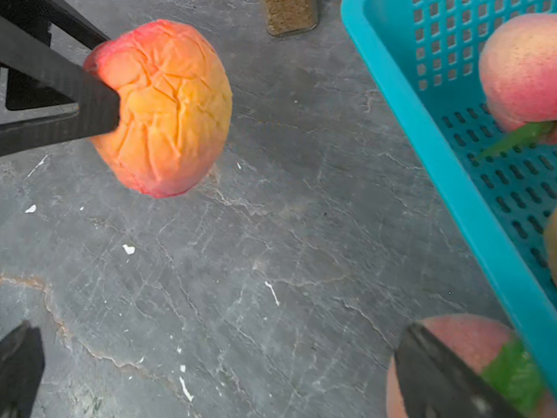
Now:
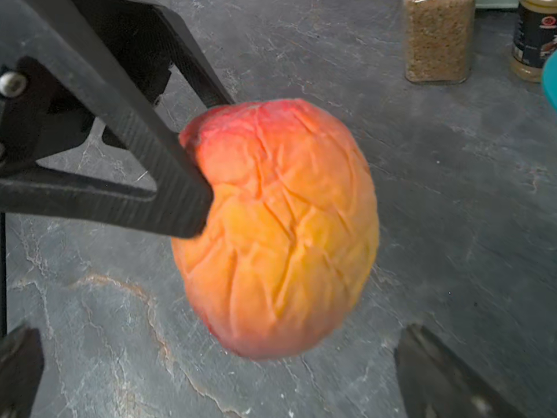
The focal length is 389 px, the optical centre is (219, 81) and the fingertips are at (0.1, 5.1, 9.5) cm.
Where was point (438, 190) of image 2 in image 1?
[295, 125]
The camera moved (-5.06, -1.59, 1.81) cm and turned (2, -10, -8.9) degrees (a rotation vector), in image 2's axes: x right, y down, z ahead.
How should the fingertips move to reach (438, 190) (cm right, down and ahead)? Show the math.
In image 1: (295, 125)
Lens distortion: small
With the camera's turn undone = (295, 125) rotated by (-2, 10, 8.9) degrees = (360, 159)
Parallax in x = 360 - 438 = -78 px
Pixels from centre = 360 - 219 = 141 px
Depth = (focal length * move right - pixels from centre * move ahead) / parallax = (389 * (-5.06) - 141 * 1.81) / (-78) = (-1968.34 - 255.21) / (-78) = -2223.55 / (-78) = 28.5 cm
Right of the camera ~ 16.1 cm
Down from the camera ~ 7.4 cm
From the fingertips = (right, down, depth) - fingertips = (16.1, 7.4, 28.5) - (0.1, 5.1, 9.5) = (16.0, 2.3, 19.0) cm
Between the fingers? no
